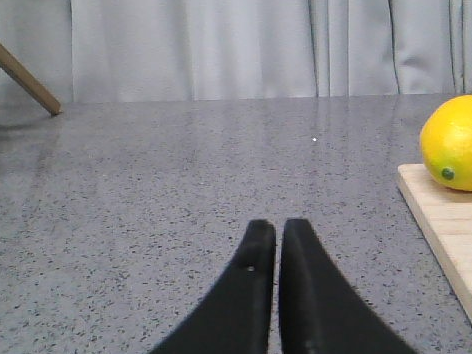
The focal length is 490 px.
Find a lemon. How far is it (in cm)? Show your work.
Position in the image: (469, 139)
Endpoints: (470, 95), (470, 190)
Size in pixels = 190 - 95 = 95 px
True size ~ 7.3 cm
Depth = focal length * true size / size in pixels = 490 * 7.3 / 95 = 37.7 cm
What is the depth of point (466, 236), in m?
0.312
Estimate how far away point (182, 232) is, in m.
0.368
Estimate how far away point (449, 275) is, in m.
0.292
